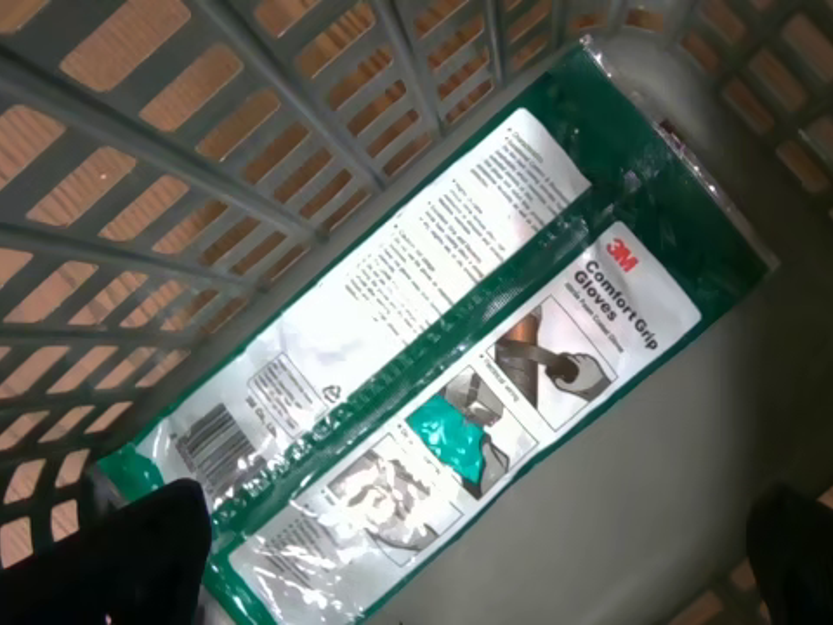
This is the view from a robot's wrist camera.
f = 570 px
**Suppose you drive the end effector forward by 10 cm. Would you still come up short of the basket located at (169, 144)? Return a boolean.**
false

**Could you tell me how far to the left or right the basket located at (169, 144) is from the fingers?**
left by 7.7 cm

**Figure out if the end effector must move up or down in its own image frame to point at the basket located at (169, 144).**
up

